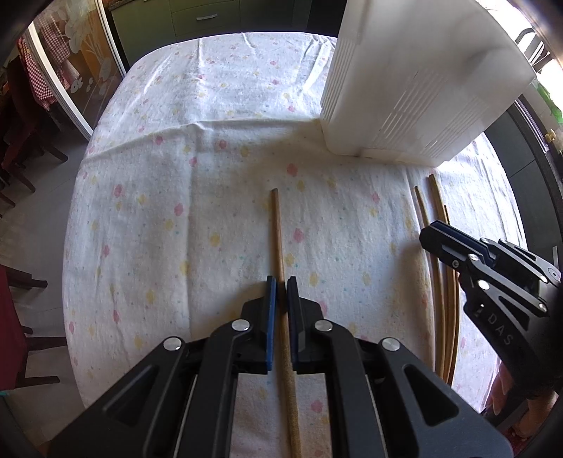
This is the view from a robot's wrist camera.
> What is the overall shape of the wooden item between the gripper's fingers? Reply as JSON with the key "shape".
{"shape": "long thin stick"}
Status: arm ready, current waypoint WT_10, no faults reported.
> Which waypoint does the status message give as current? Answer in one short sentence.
The current waypoint is WT_10.
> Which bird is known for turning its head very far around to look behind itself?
The owl
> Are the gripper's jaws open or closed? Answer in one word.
Open
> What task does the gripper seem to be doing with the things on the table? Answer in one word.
Grasping
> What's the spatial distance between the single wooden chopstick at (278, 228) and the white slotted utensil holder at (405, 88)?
About 5 inches, straight-line.
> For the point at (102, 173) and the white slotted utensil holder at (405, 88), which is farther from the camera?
That would be the point at (102, 173).
